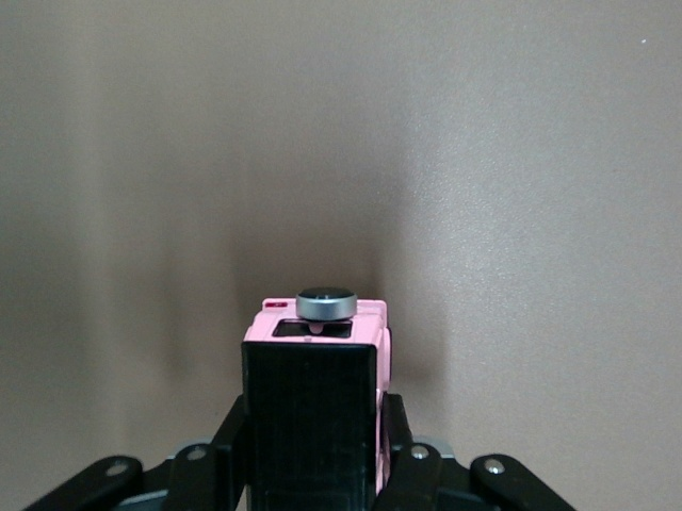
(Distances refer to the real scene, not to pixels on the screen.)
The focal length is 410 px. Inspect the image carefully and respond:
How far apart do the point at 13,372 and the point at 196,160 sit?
0.430ft

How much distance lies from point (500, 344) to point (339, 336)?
0.252 ft

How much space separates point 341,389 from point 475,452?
8.5 cm

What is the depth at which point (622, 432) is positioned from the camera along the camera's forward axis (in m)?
0.17

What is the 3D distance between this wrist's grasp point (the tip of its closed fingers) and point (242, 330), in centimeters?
4.8

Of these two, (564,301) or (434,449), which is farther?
(564,301)

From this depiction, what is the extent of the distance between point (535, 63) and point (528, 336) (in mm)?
107

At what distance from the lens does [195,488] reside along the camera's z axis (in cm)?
9.5

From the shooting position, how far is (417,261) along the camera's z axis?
0.551 ft

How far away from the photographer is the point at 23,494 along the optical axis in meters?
0.19

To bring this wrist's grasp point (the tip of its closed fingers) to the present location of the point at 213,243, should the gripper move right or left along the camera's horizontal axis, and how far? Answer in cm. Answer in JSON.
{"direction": "left", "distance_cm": 4.5}

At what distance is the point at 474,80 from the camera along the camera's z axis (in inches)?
6.26

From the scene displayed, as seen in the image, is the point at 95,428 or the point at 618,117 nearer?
the point at 618,117

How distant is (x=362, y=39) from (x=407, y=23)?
1.8cm

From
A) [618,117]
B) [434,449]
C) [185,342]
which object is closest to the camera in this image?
[434,449]

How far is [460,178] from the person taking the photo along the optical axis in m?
0.16

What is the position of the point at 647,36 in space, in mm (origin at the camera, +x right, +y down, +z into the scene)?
(113, -83, 153)

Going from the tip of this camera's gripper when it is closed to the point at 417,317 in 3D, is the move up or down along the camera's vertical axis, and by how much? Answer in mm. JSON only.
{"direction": "up", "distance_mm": 38}

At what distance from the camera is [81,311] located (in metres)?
0.18

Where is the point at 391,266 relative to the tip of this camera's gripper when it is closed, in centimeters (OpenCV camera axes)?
(3.0, -6.0, 0.5)

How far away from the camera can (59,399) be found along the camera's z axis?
188 mm

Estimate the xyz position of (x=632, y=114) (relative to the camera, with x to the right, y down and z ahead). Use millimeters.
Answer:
(110, -56, 156)

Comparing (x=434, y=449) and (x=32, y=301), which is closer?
(x=434, y=449)

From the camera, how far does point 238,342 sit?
0.583 feet

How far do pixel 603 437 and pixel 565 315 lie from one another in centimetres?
5.4

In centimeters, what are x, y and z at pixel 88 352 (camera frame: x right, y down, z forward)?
(-11.5, 4.2, 18.4)

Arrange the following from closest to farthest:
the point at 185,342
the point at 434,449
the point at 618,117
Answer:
the point at 434,449
the point at 618,117
the point at 185,342
